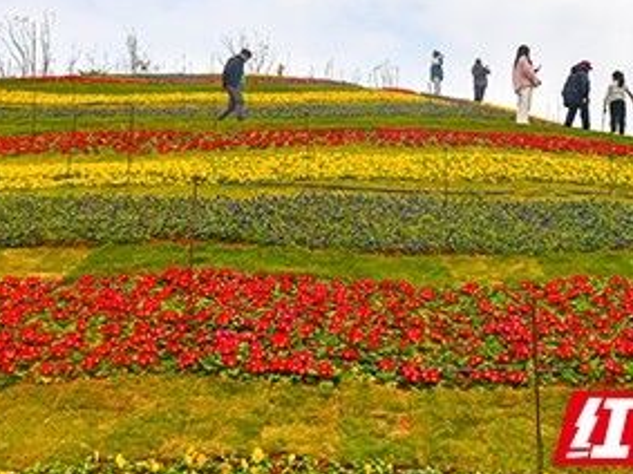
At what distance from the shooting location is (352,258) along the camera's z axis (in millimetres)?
18827

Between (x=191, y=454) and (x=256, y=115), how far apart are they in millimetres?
33506

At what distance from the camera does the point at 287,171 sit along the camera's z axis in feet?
89.6

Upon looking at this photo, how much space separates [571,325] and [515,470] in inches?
188

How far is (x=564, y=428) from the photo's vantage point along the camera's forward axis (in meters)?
11.6

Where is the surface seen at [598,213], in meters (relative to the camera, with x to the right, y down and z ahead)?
(7.21, -0.59, 21.85)

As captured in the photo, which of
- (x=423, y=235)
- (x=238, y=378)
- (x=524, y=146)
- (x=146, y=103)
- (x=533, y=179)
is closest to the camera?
(x=238, y=378)

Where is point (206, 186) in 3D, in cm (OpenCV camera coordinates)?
(-311, -146, 2541)

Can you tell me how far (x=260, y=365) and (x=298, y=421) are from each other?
1.57 metres

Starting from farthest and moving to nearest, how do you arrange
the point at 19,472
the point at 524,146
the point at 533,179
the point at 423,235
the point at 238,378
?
the point at 524,146 > the point at 533,179 > the point at 423,235 > the point at 238,378 > the point at 19,472

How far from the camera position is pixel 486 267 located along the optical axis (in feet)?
60.2

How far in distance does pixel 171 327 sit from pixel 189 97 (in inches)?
1583

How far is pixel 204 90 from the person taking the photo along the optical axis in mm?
57780

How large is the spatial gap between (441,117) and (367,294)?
25.5 meters

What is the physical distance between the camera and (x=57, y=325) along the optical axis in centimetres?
1504

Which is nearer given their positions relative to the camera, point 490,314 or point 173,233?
point 490,314

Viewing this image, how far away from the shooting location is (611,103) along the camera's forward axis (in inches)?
1451

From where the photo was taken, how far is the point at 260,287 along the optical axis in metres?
16.3

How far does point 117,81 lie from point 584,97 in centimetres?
3627

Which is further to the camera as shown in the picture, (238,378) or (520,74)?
(520,74)

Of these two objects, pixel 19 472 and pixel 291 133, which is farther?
pixel 291 133

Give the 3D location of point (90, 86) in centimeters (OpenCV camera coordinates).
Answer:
(-1475, -997, 5844)

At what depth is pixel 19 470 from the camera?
1069cm
